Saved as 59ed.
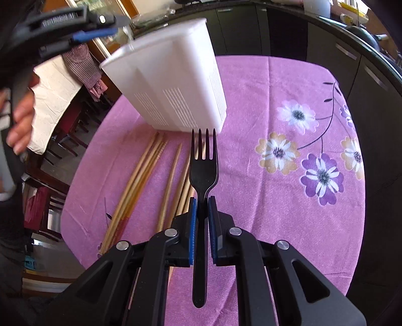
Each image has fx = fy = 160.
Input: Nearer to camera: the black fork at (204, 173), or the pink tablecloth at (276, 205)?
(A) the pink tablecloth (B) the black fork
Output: B
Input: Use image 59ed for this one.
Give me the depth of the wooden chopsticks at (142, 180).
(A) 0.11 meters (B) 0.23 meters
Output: B
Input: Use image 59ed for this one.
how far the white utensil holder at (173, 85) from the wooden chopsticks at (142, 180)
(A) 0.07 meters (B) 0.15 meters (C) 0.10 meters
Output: B
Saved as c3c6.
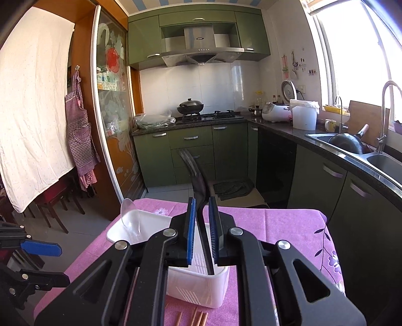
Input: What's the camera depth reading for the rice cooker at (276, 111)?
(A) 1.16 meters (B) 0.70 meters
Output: A
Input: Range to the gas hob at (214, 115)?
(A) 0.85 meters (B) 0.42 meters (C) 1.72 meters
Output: C
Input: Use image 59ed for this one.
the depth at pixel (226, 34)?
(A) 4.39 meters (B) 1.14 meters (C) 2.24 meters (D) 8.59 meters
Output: B
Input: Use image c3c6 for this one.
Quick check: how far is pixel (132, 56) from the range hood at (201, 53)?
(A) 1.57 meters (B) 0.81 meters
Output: B
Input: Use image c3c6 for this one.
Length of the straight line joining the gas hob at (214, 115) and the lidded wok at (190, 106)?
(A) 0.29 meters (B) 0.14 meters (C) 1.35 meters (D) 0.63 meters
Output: A
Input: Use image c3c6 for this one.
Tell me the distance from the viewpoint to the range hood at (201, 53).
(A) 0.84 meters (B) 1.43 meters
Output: B
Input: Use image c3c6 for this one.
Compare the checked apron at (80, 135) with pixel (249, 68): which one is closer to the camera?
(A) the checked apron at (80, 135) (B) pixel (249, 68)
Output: A
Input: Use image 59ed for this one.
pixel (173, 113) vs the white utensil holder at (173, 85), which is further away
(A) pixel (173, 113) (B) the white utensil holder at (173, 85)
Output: A
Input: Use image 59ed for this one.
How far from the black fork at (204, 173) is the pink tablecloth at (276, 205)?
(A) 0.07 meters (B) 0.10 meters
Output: B
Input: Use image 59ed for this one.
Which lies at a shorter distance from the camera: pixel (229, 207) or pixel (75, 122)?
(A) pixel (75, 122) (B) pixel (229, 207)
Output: B
